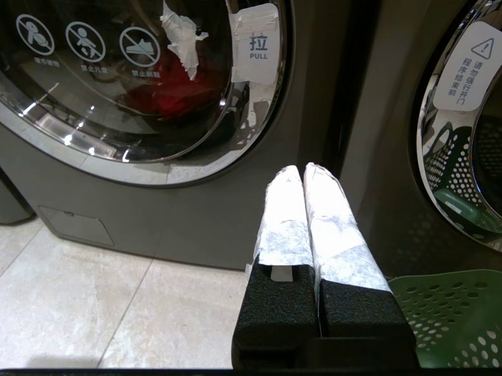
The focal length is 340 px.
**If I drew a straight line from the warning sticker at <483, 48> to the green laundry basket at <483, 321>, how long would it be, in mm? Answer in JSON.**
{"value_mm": 479}

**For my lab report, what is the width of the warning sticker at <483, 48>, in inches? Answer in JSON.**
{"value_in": 2.1}

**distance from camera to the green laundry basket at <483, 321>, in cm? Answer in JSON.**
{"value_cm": 59.2}

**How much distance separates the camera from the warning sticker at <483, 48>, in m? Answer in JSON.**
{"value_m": 0.347}

